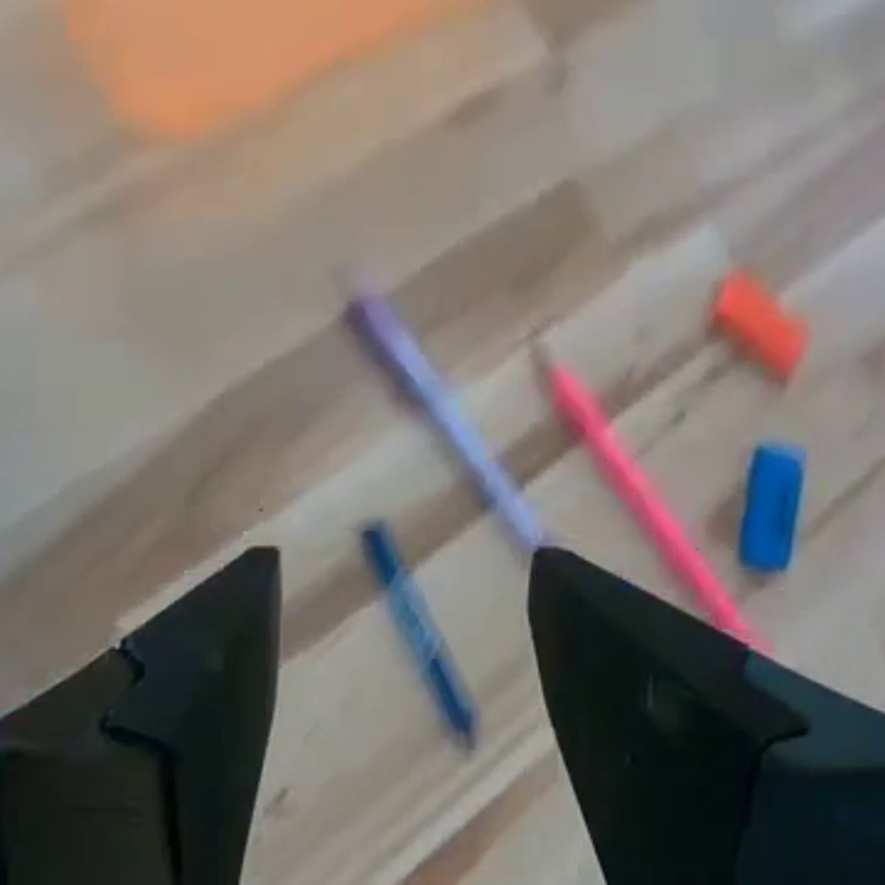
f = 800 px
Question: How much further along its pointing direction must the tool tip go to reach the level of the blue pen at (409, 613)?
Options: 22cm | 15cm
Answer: 15cm

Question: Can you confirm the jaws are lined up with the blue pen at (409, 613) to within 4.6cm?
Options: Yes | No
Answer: No

